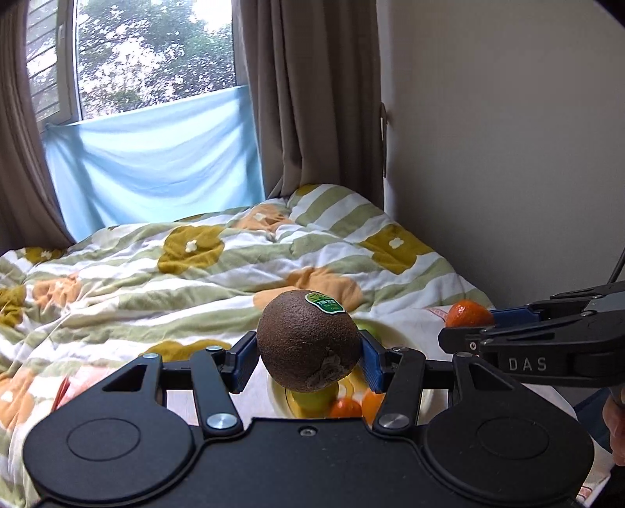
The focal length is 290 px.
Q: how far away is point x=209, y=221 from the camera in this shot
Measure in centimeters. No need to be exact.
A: Estimated at 118 centimeters.
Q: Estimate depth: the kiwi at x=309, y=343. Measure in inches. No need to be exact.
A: It's roughly 5 inches from the lens.
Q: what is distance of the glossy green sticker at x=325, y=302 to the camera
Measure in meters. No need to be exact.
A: I'd say 0.13 meters.
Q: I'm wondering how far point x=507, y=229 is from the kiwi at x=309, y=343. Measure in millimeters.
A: Roughly 921 millimeters in a straight line.
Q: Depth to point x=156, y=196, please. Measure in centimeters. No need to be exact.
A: Roughly 132 centimeters.
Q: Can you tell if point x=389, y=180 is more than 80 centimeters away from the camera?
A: yes
